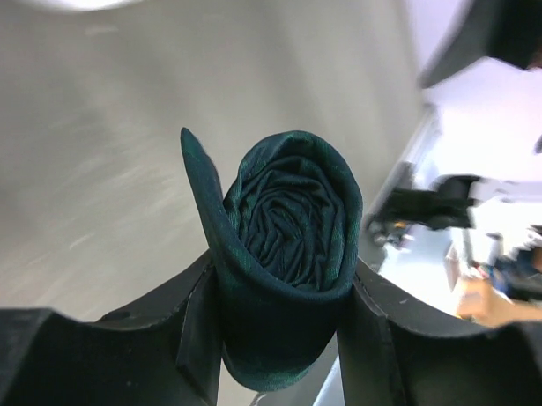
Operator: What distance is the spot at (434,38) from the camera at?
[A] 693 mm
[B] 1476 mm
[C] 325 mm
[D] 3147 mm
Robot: A
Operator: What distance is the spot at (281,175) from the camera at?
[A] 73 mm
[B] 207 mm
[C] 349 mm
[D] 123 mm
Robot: D
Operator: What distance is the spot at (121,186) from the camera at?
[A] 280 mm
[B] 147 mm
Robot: A
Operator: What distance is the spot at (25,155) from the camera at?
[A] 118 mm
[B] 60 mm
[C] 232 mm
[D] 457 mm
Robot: C
